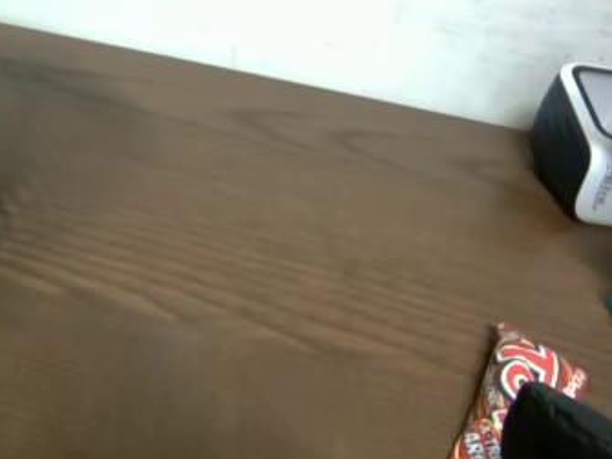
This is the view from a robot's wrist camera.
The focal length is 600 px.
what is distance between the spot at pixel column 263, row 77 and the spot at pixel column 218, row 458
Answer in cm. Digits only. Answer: 41.6
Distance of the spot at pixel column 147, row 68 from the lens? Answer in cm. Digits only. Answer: 54.5
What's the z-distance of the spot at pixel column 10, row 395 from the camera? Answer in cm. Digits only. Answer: 25.0
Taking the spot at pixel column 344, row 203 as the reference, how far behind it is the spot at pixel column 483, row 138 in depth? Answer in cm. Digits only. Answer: 14.8
